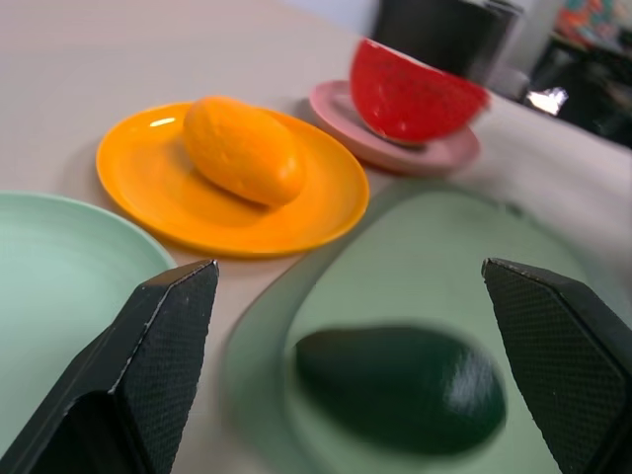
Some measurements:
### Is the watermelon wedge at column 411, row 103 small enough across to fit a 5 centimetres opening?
nope

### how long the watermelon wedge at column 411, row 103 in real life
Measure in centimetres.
12.9 centimetres

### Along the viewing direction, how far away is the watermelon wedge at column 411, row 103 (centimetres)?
38.3 centimetres

